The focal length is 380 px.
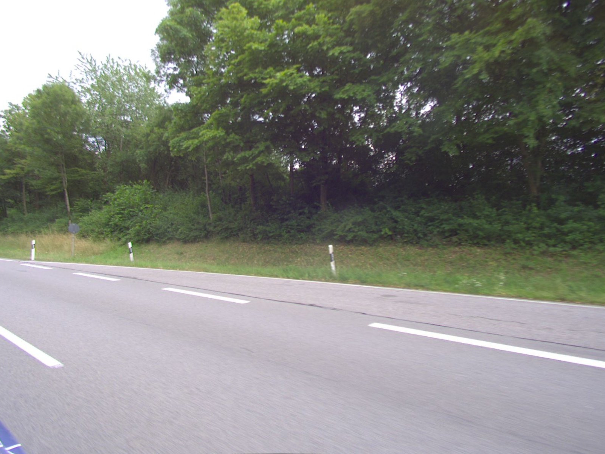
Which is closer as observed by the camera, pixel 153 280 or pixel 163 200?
pixel 153 280

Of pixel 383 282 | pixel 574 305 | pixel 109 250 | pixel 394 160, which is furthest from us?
pixel 109 250

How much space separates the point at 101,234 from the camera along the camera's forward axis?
27016mm

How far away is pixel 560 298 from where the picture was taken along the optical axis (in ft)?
26.4

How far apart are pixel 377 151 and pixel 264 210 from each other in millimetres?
7055

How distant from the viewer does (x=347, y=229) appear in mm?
15955

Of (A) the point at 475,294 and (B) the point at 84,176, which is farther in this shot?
(B) the point at 84,176

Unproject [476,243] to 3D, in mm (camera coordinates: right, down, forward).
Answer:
(6301, 577, 14073)

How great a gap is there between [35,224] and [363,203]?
105 feet

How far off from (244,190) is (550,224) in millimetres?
17628

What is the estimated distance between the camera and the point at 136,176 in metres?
40.1

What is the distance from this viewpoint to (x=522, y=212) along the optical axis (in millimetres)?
13675

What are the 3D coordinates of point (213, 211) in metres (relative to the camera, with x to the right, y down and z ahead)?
(-5.24, -0.90, 21.79)

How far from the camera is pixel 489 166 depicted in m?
17.2

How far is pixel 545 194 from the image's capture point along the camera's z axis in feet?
44.7

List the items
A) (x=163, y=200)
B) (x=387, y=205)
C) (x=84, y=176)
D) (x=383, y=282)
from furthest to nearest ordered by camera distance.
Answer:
(x=84, y=176) > (x=163, y=200) > (x=387, y=205) > (x=383, y=282)

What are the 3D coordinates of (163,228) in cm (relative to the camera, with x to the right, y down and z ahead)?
(-858, 7, 2286)

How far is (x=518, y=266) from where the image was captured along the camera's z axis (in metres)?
12.2

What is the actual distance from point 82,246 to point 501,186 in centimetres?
2479

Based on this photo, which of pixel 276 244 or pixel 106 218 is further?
pixel 106 218

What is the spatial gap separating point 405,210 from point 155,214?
15.3m

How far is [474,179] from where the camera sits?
610 inches

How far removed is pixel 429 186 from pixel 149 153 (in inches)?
762
